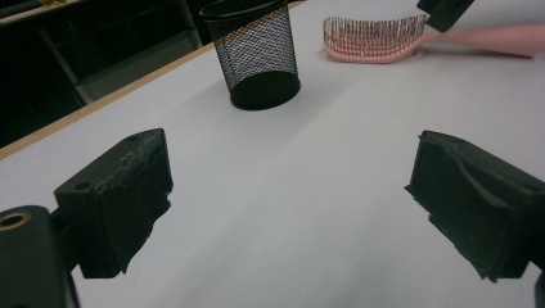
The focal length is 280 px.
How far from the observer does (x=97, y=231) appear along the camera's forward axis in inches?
2.55

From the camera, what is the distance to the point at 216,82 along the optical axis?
15.01 inches

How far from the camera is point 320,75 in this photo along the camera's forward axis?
1.102 ft

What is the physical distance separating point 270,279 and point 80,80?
169.0cm

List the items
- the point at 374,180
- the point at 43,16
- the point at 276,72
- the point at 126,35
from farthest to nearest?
the point at 126,35 > the point at 43,16 > the point at 276,72 > the point at 374,180

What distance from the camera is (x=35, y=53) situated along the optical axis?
49.72 inches

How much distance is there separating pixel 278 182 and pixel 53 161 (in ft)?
0.870

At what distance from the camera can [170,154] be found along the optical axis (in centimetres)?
26.9

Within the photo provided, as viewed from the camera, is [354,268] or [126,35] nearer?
[354,268]

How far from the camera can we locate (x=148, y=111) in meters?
0.357

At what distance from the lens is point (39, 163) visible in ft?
1.008

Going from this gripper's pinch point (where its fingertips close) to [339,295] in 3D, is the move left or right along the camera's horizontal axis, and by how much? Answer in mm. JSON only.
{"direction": "right", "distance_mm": 24}

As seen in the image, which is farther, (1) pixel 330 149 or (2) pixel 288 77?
(2) pixel 288 77

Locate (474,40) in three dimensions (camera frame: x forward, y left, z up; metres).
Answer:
(0.285, -0.208, 0.118)

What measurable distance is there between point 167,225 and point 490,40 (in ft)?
1.134

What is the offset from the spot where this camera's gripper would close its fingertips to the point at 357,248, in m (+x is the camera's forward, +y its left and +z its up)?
(0.047, -0.039, -0.052)

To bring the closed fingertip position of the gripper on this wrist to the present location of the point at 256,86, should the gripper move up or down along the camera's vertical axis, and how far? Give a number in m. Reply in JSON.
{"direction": "up", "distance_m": 0.071}

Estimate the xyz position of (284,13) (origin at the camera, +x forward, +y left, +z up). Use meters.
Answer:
(0.259, -0.011, 0.131)

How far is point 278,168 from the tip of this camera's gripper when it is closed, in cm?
11.3

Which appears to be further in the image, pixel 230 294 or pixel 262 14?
pixel 262 14

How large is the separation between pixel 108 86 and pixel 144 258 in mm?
1674

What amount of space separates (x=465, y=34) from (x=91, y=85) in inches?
66.87

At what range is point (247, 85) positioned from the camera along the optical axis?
0.284 meters

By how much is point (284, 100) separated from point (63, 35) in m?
1.565

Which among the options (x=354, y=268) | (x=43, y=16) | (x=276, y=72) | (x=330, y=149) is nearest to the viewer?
(x=354, y=268)

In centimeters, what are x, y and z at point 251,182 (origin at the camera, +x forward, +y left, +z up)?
(21.7, 1.6, -2.2)

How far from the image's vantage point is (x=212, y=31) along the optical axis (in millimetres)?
261
